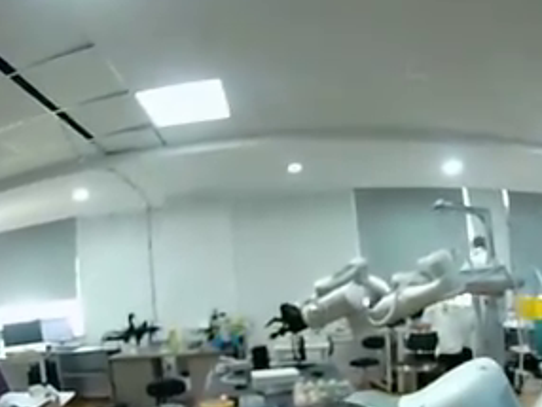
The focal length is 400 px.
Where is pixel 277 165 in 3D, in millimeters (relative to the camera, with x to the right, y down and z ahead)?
(72, -400, 4217)

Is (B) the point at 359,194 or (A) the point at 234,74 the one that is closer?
(A) the point at 234,74

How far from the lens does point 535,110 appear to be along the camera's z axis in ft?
9.76

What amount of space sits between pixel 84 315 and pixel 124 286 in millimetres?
700

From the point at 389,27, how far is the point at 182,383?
9.424 feet

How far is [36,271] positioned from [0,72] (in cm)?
392.7

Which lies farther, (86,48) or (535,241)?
(535,241)

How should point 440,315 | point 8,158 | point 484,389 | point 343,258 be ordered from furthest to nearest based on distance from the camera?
point 343,258, point 440,315, point 8,158, point 484,389

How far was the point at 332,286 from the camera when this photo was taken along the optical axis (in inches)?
90.04

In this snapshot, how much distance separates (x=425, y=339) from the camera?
10.303ft

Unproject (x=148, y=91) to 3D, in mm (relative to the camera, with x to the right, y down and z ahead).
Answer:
(-787, -792, 2575)

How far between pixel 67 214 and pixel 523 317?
583.3 centimetres

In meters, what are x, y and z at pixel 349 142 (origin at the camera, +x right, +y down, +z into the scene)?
(0.720, -0.584, 3.682)

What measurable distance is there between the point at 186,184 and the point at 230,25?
264.1cm

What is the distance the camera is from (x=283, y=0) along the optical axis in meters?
1.91

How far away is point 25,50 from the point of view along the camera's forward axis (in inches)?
71.88

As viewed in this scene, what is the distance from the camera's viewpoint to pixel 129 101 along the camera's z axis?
271.8cm

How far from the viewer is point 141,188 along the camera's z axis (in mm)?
4421

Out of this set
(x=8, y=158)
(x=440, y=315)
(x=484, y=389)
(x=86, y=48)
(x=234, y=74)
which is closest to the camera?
(x=484, y=389)

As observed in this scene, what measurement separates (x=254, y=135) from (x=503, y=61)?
2162 millimetres

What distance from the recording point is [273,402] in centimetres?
140.6

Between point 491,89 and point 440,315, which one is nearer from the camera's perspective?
point 491,89

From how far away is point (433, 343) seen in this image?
3080mm
